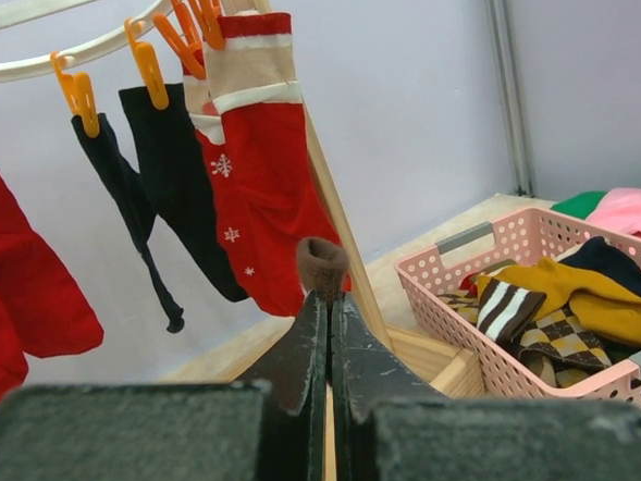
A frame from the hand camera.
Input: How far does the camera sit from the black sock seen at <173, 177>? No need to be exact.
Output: Around 43 cm
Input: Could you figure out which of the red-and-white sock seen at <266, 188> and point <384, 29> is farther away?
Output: Point <384, 29>
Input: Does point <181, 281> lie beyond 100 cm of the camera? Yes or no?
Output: No
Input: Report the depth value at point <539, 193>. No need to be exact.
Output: Around 91 cm
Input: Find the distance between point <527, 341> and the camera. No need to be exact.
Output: Around 40 cm
